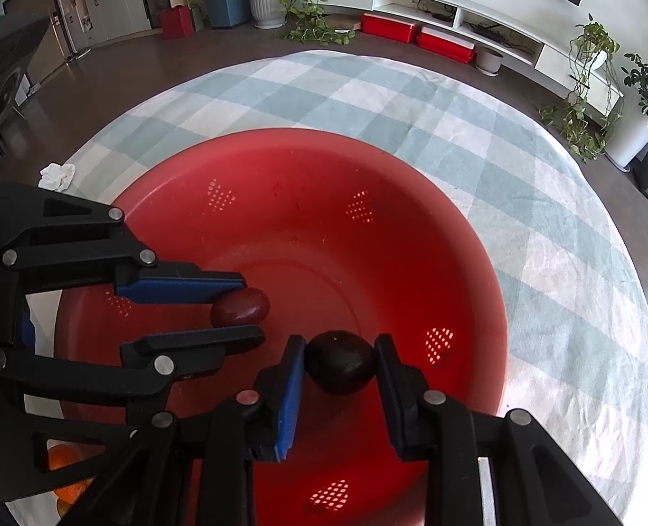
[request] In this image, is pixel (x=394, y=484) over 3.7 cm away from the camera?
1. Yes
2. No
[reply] 1
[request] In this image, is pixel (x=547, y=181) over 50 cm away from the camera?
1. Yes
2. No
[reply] 2
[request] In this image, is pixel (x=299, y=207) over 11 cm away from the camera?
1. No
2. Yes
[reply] 2
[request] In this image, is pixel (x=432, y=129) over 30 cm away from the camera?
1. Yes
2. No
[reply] 2
